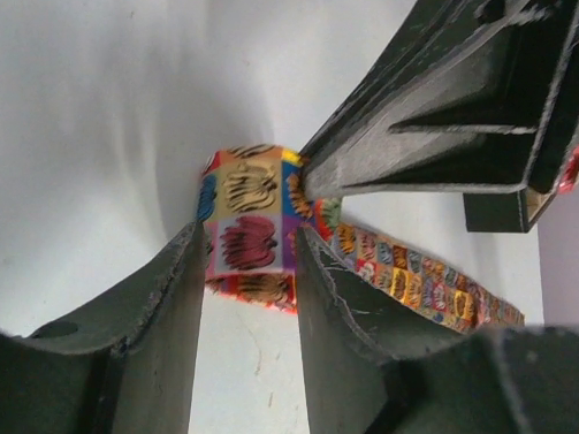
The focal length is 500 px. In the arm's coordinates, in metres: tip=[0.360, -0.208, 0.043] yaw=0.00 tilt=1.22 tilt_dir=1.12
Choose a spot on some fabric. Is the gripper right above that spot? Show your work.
Fabric: at (256, 207)
Going straight down, the gripper lands at: (210, 236)
Error right in the picture ≈ 0.010 m
Error up in the picture ≈ 0.009 m
Picture right, in the arm's axes = (cos(yaw), sin(yaw)) = (cos(0.00), sin(0.00)) = (1.000, 0.000)
Picture up, in the arm's axes = (-sin(yaw), cos(yaw)) = (0.000, 1.000)
Move = error right · picture right + error up · picture up = 0.010 · (1.000, 0.000) + 0.009 · (0.000, 1.000) = (0.010, 0.009) m
Target = tip + move = (0.360, -0.208) + (0.010, 0.009) = (0.370, -0.199) m
Distance to move = √(0.010² + 0.009²) = 0.013 m
Lined up (within 0.02 m)? 0.013 < 0.02, so yes
